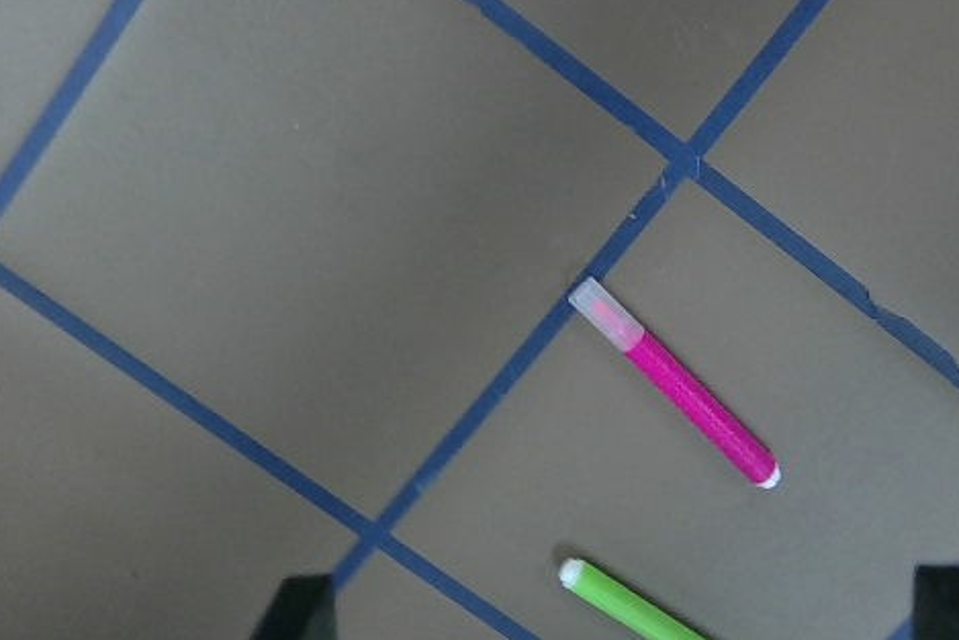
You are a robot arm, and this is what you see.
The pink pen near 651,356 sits 0.439m from the camera.
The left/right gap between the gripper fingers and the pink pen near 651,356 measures 0.035m to the right.
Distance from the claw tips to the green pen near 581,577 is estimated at 0.322m.
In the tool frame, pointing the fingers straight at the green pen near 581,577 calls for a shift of 0.004m to the right and 0.136m down.
